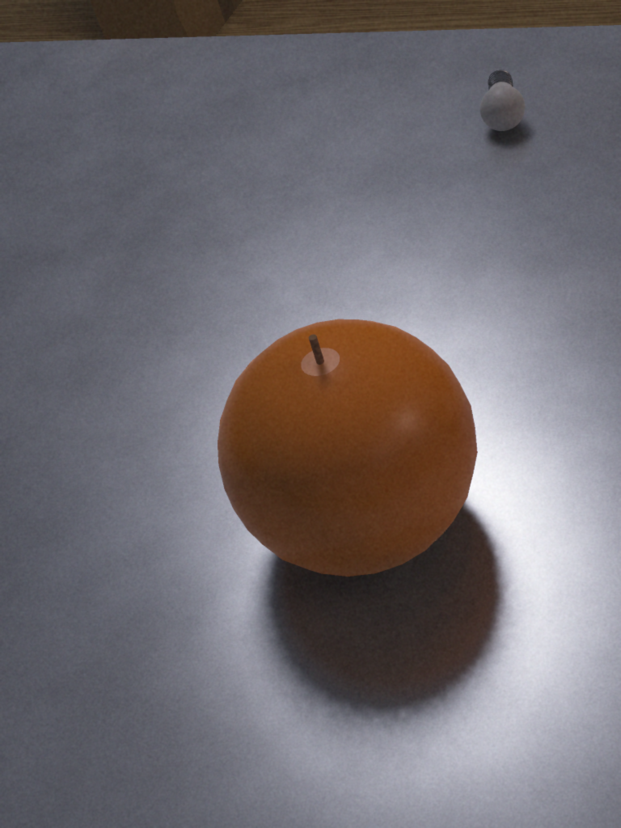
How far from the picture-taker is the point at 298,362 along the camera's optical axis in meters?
0.349

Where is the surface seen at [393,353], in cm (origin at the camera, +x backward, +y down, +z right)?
(-34.9, -1.8, 2.5)

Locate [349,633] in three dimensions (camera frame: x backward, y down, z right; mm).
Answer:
(-370, 71, 13)

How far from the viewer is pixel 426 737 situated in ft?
1.112

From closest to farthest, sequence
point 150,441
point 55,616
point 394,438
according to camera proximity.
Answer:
point 394,438, point 55,616, point 150,441

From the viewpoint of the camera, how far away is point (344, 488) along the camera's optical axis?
33.4 cm

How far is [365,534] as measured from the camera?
0.340 m

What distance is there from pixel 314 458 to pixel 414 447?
0.030 metres

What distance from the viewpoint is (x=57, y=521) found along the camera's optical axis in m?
0.436

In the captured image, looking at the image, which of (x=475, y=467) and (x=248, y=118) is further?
(x=248, y=118)

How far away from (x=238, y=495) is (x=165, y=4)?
2.002 meters

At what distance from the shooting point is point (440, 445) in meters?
0.342

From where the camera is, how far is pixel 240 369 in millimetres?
471

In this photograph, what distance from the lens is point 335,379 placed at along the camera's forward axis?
1.118ft

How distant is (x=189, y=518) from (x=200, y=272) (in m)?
0.146

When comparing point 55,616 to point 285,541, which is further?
point 55,616

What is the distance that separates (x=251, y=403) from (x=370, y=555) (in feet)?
0.193
